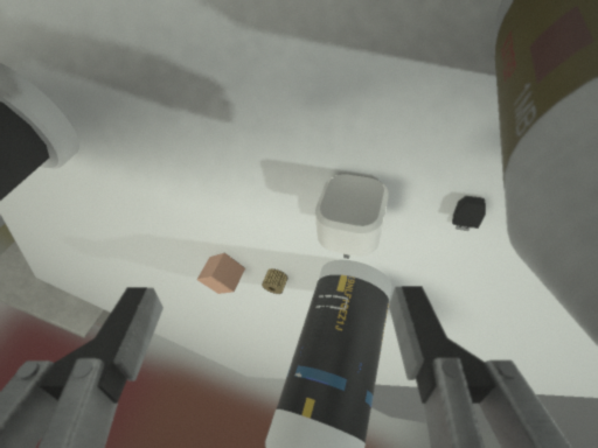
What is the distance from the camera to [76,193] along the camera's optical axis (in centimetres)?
34.1

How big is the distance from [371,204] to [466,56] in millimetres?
78

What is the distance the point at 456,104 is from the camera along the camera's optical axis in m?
0.140

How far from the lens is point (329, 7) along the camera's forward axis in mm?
126

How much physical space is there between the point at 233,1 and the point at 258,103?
4.8 centimetres

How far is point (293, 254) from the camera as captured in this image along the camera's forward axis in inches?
11.60

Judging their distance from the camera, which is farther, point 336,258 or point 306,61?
point 336,258

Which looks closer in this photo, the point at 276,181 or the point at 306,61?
the point at 306,61

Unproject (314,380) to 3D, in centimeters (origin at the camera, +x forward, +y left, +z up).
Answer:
(21.6, -1.1, -10.7)

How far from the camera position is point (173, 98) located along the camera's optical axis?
0.625 ft

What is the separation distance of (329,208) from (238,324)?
44.1 cm

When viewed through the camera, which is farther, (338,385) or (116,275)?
(116,275)

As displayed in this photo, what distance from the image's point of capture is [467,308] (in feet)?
0.889

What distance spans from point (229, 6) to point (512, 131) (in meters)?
0.128

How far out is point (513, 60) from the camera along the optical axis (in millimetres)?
81

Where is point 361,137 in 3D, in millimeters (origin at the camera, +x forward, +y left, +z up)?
(169, -33, 47)

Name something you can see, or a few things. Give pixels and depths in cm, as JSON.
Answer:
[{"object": "bottle", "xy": [334, 361], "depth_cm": 22.1}, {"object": "cube", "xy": [221, 273], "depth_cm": 32.9}, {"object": "gear", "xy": [275, 281], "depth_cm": 32.3}, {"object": "plug", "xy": [350, 215], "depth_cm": 17.1}]

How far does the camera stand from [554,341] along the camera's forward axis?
0.268 m
